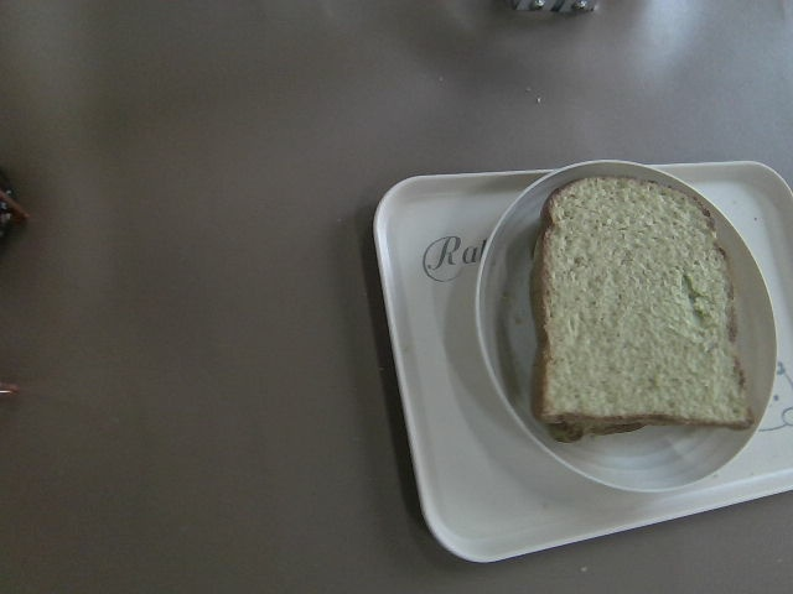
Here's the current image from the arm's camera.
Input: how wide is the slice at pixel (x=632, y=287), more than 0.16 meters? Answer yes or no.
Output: no
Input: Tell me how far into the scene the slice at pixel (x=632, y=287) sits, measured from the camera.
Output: 31.9 centimeters
